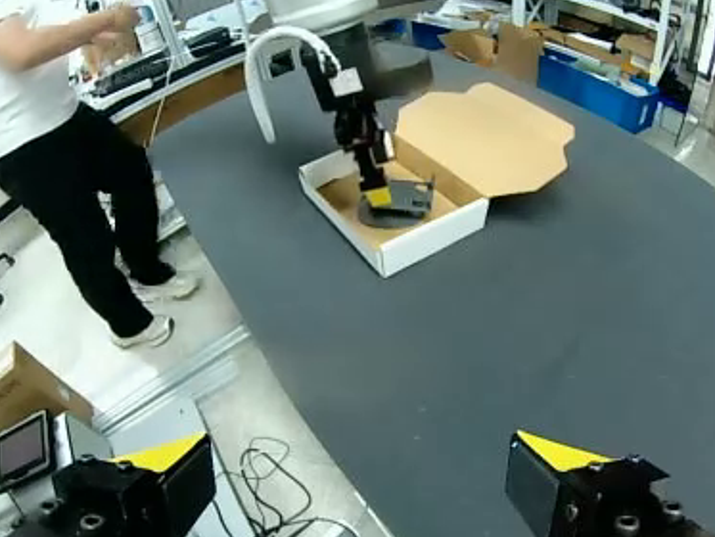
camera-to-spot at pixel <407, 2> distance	215.0 cm.
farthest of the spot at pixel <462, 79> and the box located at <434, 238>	The spot at pixel <462, 79>.
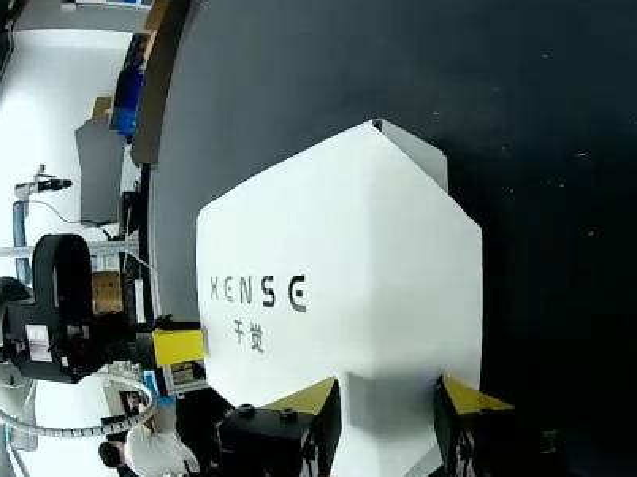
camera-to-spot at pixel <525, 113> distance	9.6 cm.
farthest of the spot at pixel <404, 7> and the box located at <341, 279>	The spot at pixel <404, 7>.
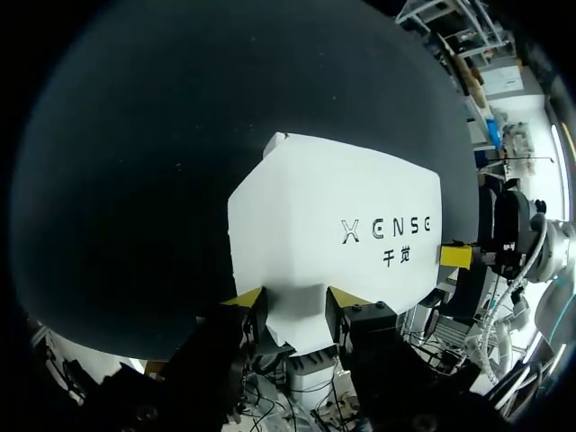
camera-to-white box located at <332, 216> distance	11.6 cm.
